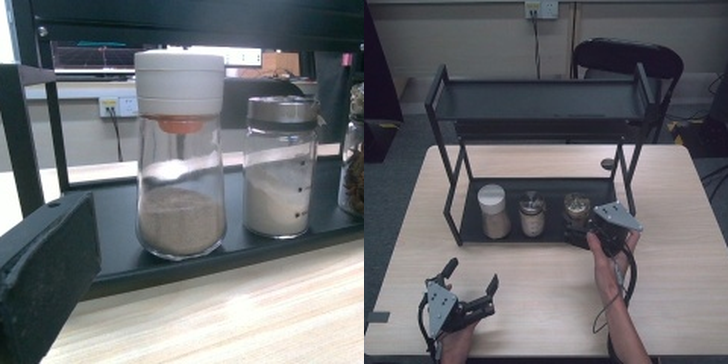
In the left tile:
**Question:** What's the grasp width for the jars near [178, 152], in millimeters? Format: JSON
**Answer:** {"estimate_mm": 59}

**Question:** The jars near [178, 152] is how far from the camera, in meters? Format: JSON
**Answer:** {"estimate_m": 0.224}

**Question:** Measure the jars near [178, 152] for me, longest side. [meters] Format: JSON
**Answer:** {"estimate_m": 0.143}

